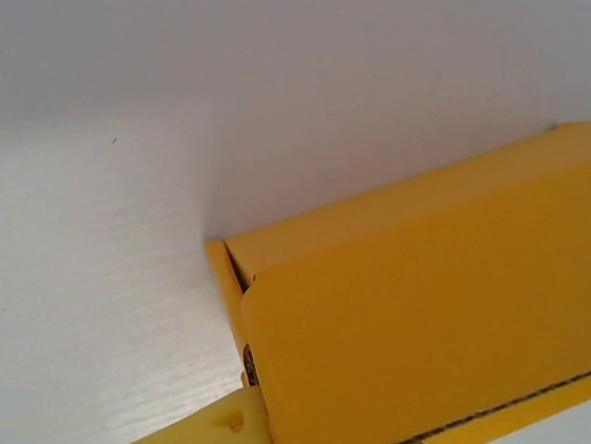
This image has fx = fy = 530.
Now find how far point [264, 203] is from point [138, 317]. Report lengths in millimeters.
About 63 millimeters.
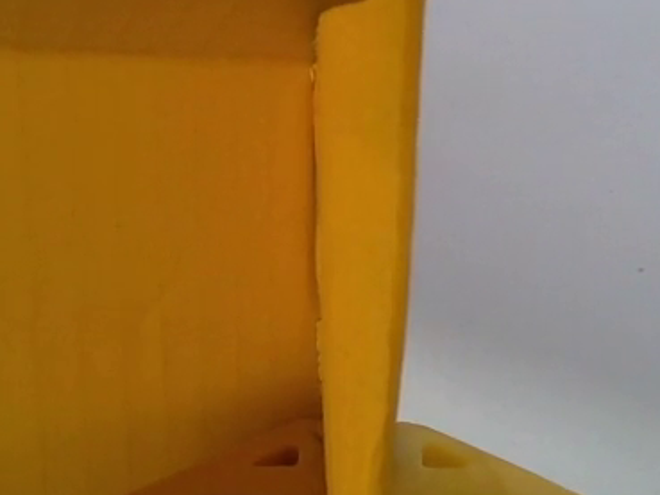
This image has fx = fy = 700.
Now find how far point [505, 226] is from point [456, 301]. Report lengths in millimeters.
About 44 millimeters.
